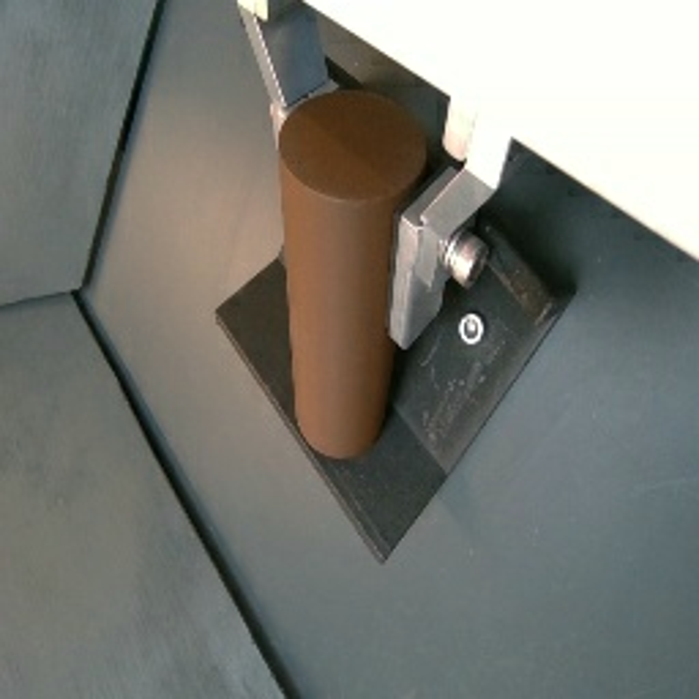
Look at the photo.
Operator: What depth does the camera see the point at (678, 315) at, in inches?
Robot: Roughly 5.7 in.
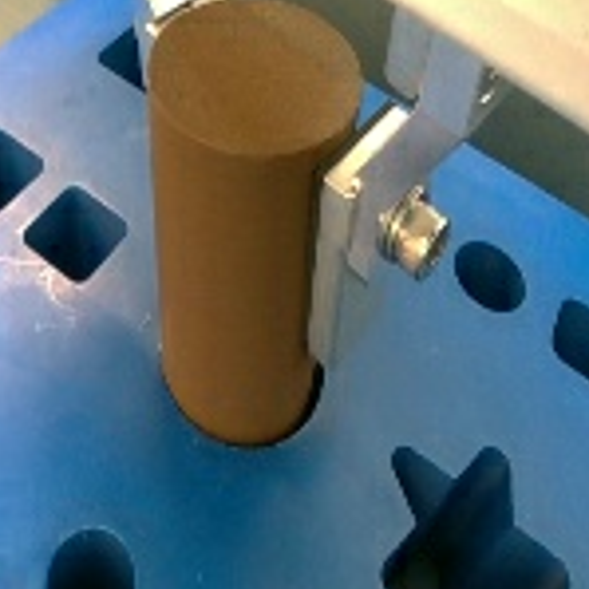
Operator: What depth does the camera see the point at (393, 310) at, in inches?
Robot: Roughly 7.2 in.
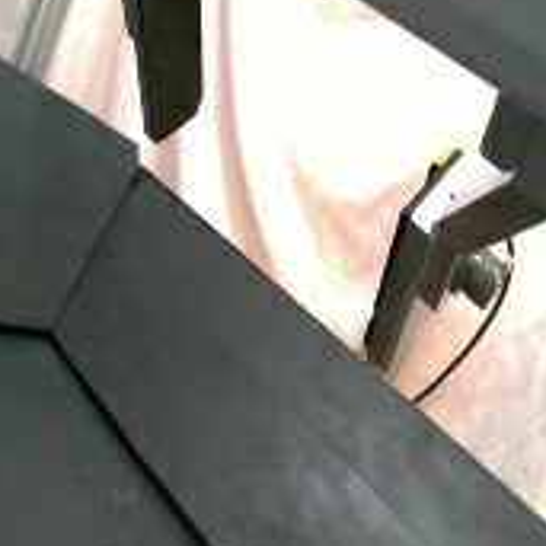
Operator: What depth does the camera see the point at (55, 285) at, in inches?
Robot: Roughly 20.0 in.
